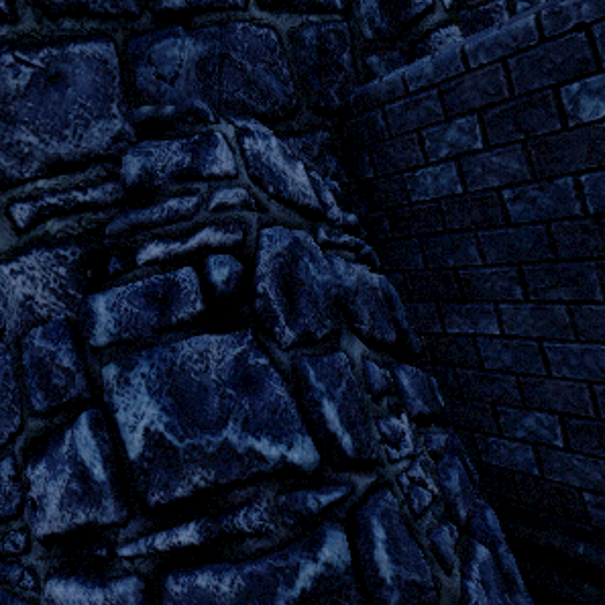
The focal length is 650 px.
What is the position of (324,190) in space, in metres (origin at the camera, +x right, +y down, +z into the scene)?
(0.09, -0.57, 3.36)

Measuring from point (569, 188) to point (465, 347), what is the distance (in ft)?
3.59

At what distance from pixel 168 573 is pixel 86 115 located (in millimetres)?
1805

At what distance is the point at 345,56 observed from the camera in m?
4.02

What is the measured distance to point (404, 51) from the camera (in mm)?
4556

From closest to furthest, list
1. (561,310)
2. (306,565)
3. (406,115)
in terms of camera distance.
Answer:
(306,565) → (561,310) → (406,115)

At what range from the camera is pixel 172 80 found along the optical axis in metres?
2.92

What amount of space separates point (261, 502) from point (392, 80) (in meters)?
2.32

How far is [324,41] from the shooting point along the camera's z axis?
387 centimetres

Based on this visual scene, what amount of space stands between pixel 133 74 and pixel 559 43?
177cm

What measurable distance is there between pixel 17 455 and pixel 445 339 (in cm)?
238

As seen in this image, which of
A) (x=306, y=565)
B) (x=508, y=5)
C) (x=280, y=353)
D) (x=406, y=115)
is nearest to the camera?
(x=306, y=565)

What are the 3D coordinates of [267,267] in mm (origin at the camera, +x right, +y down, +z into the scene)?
(-157, -146, 2688)

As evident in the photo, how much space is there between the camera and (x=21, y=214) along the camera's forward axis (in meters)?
2.54

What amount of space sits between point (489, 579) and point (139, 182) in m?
2.34

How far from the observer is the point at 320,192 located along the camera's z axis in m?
3.33

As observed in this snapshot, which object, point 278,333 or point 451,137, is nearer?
point 278,333

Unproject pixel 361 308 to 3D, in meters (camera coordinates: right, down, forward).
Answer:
(0.23, 0.02, 3.02)

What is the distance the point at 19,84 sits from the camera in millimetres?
2420

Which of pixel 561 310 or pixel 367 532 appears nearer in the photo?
pixel 367 532

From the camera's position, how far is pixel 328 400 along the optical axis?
255cm

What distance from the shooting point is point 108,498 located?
7.72 feet

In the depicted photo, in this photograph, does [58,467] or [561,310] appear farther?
[561,310]
